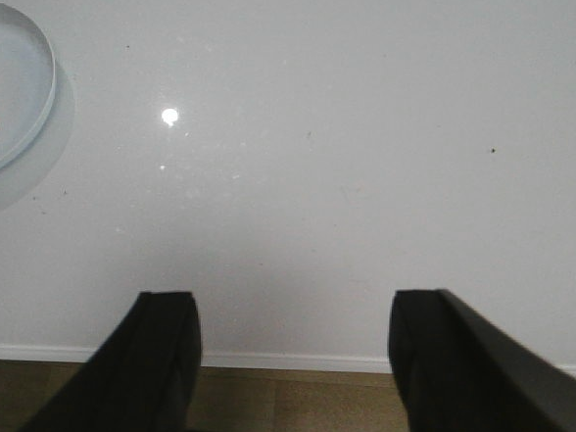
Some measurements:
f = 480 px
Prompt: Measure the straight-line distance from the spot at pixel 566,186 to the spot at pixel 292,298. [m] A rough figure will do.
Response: 0.24 m

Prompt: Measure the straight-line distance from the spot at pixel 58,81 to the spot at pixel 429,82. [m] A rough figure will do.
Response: 0.32 m

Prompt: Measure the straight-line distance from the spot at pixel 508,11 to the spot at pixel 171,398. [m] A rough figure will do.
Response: 0.48 m

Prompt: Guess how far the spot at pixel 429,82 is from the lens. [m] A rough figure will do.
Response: 0.42 m

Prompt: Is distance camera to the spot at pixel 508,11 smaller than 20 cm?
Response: nope

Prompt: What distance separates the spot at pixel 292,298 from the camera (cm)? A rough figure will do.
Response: 36 cm

